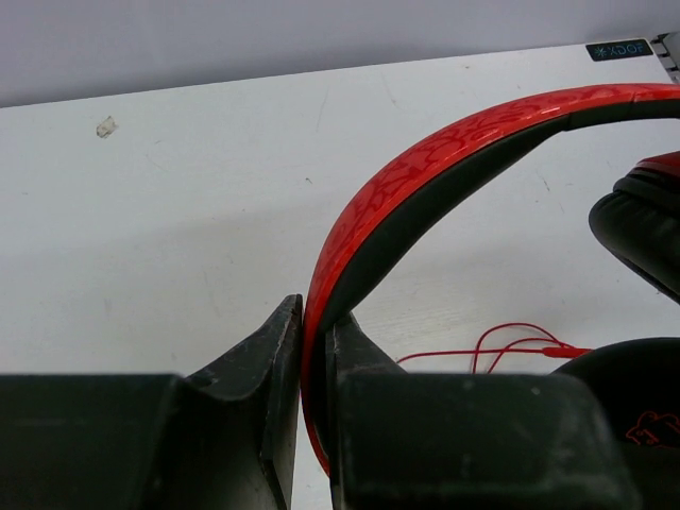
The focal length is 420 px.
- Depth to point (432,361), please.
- Around 46.4 cm
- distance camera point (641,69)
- Around 63.7 cm
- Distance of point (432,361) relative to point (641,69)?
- Around 57.4 cm
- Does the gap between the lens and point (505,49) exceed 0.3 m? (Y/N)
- Y
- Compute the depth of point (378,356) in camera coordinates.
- Around 8.9 cm
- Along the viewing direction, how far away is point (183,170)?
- Around 51.7 cm
